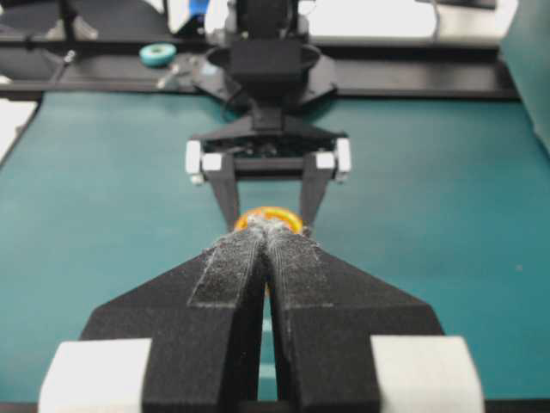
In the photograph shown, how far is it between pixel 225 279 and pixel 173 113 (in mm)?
469

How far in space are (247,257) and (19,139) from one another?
461 mm

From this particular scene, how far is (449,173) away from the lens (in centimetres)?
49.4

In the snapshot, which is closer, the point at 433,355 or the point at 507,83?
the point at 433,355

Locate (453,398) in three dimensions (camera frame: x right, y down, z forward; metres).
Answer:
(0.026, 0.026, 0.079)

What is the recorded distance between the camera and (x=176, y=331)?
89mm

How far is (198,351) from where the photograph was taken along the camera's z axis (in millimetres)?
83

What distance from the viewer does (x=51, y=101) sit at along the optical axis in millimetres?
563

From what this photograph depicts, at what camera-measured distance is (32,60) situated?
0.622 metres

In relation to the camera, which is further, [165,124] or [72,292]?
[165,124]

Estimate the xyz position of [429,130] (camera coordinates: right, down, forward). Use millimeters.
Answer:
(154, -82, 545)

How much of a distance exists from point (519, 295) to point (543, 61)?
0.838ft

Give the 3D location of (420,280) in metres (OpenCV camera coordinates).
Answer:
(0.106, 0.047, 0.398)

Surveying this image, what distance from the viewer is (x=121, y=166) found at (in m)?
0.489

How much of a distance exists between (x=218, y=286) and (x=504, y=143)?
49.5cm

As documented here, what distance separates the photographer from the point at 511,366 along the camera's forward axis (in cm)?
34.6

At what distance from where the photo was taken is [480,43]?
2.095 ft

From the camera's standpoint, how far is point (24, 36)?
0.616 m

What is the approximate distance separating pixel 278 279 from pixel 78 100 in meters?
0.511

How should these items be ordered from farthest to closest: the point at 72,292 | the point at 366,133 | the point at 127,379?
the point at 366,133, the point at 72,292, the point at 127,379

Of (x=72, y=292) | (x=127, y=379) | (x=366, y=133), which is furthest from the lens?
(x=366, y=133)

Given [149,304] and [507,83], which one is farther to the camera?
[507,83]

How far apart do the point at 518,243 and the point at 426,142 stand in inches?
5.57
